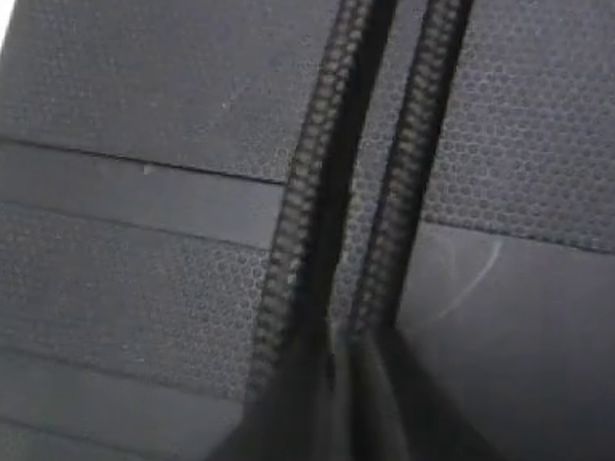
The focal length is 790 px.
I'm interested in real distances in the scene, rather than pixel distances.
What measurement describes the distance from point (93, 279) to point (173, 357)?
2.0 cm

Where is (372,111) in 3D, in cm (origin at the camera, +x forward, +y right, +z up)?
(12.7, 1.1, 1.9)

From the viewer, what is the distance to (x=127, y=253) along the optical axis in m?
0.13

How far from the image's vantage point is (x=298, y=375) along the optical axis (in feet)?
0.33

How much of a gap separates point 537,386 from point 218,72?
72 millimetres

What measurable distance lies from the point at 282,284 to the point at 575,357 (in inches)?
1.74

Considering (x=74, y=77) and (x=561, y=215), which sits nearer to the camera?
(x=561, y=215)

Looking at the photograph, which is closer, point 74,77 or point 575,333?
point 575,333

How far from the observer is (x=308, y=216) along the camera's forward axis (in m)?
0.12

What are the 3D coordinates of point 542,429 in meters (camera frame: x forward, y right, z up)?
(0.111, 0.033, -0.028)

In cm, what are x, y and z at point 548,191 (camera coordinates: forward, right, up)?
(11.7, 3.6, 0.6)

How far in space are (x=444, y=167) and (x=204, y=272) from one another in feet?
0.14

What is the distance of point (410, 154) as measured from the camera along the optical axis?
0.400 ft

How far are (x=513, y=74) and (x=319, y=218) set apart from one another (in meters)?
0.04

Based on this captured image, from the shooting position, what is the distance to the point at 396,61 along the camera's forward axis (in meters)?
0.13

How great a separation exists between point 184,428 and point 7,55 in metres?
0.08

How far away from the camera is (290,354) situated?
10.7 cm

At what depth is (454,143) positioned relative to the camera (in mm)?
122

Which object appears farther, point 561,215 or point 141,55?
point 141,55

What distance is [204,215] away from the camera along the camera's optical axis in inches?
5.12

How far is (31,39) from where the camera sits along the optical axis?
14.7 cm
